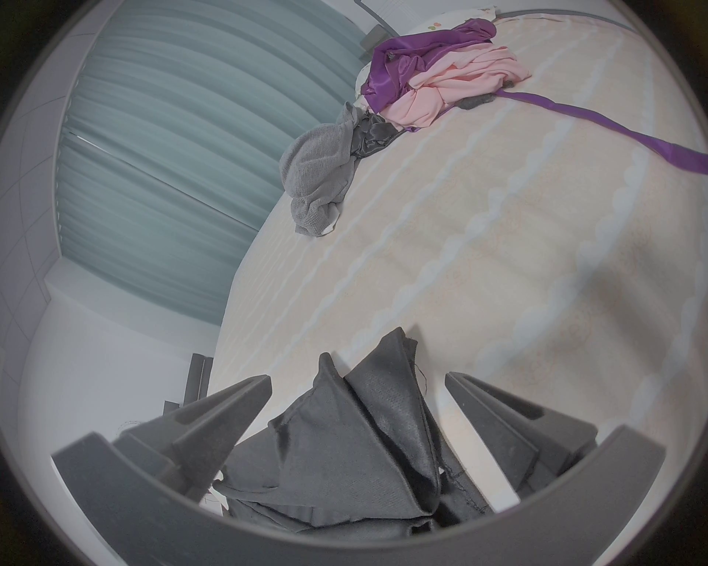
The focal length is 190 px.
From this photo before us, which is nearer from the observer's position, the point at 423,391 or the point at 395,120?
the point at 423,391

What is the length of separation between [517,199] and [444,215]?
6.2cm

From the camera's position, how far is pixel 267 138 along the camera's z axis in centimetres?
106.6

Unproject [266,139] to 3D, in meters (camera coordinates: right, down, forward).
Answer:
(-0.610, -1.001, 1.071)

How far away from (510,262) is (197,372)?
2.685 m

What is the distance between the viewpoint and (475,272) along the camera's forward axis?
0.117 m

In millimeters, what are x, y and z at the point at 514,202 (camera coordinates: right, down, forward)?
(118, -59, 108)

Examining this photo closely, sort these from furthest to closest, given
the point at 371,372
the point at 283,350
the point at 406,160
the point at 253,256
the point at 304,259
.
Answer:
1. the point at 253,256
2. the point at 304,259
3. the point at 283,350
4. the point at 406,160
5. the point at 371,372

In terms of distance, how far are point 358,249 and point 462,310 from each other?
0.144 metres

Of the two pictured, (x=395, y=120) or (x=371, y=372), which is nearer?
(x=371, y=372)

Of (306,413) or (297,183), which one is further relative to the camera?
(297,183)

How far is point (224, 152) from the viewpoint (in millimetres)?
1040

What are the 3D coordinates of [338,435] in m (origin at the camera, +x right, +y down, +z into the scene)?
(-0.013, 0.132, 0.139)

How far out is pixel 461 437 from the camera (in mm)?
84

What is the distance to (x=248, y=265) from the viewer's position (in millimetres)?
944

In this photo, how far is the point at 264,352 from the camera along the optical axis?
0.332 m

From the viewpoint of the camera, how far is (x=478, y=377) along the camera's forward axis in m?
0.093

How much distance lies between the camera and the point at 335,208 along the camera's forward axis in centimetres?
31.4

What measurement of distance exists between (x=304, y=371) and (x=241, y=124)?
155.9cm

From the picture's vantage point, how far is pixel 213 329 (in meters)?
2.185

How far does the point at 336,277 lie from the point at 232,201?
5.100 ft

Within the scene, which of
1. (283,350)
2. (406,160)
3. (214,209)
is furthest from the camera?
(214,209)

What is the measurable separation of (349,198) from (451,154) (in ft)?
0.588
